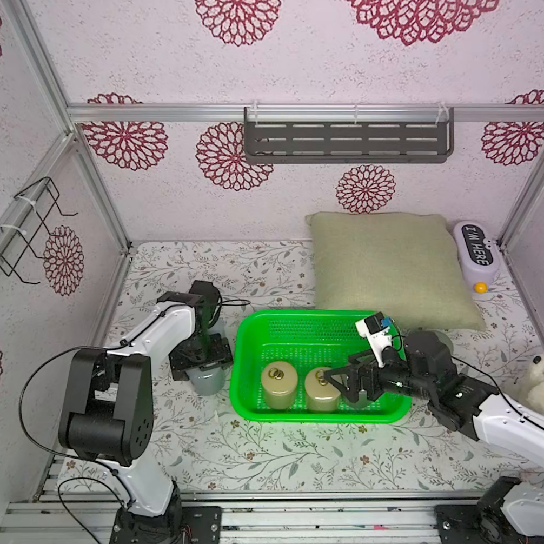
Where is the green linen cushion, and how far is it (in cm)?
(403, 264), 100.9 cm
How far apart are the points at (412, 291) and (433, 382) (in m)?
0.376
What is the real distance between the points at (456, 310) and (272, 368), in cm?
46.6
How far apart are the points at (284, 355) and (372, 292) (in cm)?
26.6
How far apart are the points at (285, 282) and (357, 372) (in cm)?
50.3
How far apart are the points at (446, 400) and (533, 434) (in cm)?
12.6
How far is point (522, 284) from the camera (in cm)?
120.9
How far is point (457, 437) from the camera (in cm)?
86.8
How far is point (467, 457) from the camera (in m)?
0.842
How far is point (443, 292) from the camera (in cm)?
97.5
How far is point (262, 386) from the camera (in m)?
0.849
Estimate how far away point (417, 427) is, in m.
0.884
